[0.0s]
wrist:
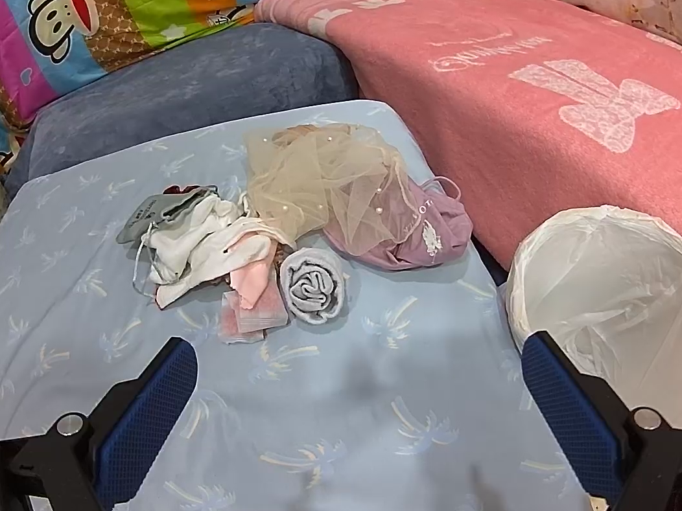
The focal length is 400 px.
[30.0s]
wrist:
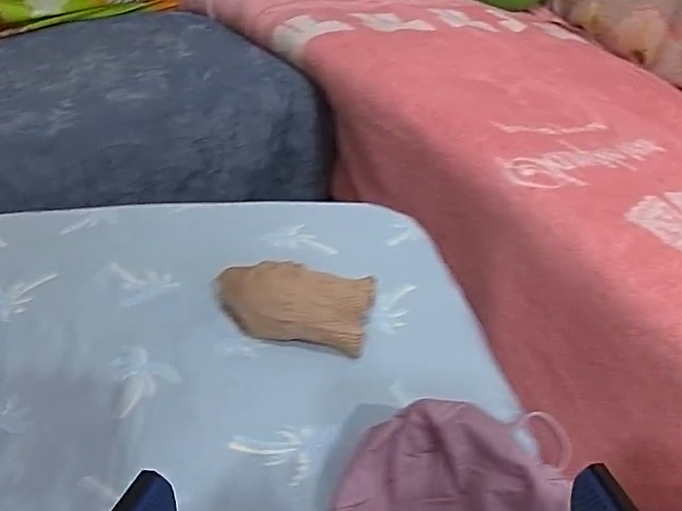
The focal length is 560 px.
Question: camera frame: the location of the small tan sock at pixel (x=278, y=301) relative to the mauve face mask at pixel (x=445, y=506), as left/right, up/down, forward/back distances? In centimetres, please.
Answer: left 9.1 / up 10.3 / forward 6.2

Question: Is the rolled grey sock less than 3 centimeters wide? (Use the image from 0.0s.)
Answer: no

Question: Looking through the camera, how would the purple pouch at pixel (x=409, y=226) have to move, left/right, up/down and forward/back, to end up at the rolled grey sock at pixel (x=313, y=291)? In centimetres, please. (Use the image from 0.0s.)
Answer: left 7.6 / down 4.8 / back 4.1

